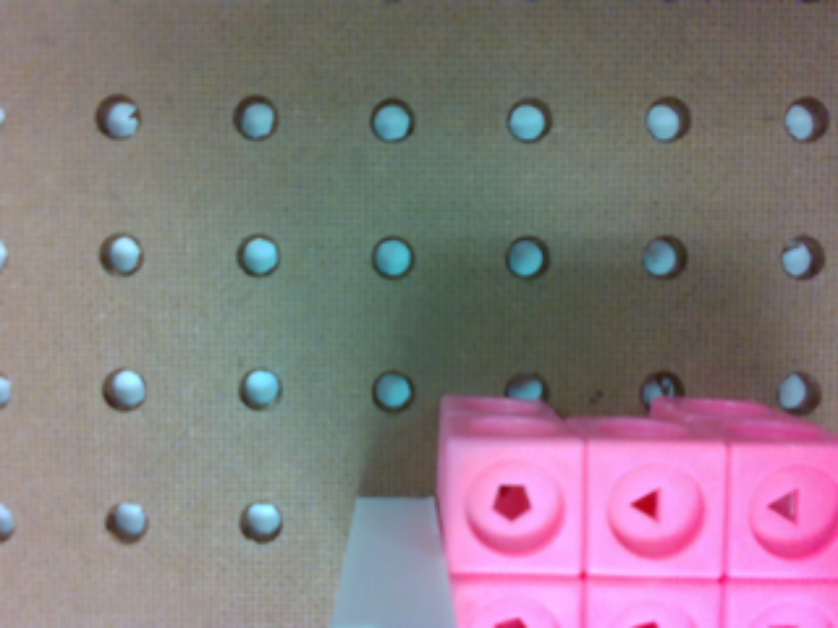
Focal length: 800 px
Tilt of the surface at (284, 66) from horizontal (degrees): 0 degrees
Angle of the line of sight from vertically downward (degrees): 3 degrees
